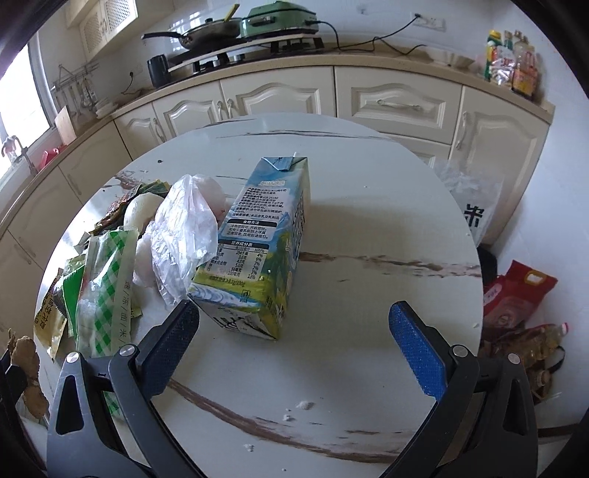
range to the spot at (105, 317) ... 104 millimetres
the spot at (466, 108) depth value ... 455 millimetres
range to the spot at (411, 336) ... 82 millimetres
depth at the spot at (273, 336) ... 116 millimetres
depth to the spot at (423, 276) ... 135 millimetres
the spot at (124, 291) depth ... 121 millimetres
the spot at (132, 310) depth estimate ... 142 millimetres
